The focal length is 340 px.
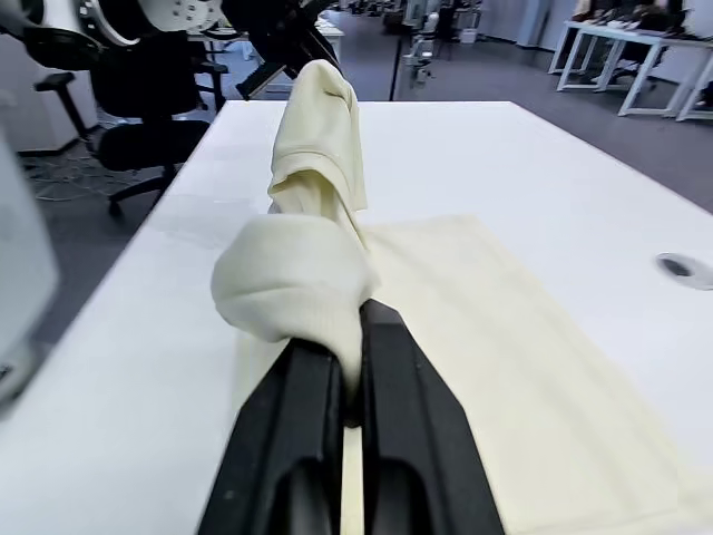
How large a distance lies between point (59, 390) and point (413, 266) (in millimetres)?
286

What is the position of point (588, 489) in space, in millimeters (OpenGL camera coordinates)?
(125, -109, -181)

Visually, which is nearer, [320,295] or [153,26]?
[320,295]

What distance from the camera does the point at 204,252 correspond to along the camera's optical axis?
338 mm

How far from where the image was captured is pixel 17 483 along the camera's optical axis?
7.00 inches

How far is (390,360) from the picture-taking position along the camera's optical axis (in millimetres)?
65

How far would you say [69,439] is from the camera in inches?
7.77

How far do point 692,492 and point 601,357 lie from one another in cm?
9.1

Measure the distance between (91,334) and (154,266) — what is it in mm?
86

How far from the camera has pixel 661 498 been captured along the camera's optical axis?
0.177 m

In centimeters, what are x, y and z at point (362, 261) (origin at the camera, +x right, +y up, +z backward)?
(0.2, 0.7, -9.1)

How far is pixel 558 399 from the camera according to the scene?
0.725 ft

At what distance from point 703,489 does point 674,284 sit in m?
0.193

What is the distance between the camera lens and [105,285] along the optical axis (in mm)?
296

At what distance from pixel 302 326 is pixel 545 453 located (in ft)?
0.642

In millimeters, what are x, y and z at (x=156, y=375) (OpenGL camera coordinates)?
(-137, -61, -234)

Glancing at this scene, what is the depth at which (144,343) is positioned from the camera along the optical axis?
25.4 cm

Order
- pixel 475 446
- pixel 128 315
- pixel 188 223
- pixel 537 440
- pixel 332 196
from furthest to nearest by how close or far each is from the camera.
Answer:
pixel 188 223, pixel 128 315, pixel 537 440, pixel 332 196, pixel 475 446

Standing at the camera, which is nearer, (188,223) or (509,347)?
(509,347)

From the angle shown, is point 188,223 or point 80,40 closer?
point 80,40

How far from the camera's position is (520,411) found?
8.47 inches

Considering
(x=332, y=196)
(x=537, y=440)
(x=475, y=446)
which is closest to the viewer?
(x=475, y=446)
